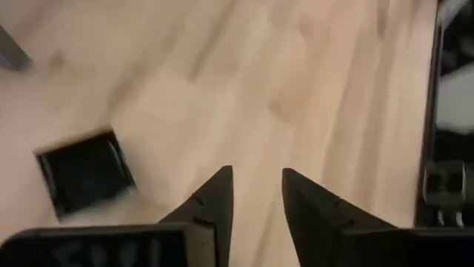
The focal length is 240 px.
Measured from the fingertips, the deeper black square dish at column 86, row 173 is 19 cm away.
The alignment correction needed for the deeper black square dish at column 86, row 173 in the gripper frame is 16 cm left and 6 cm down.
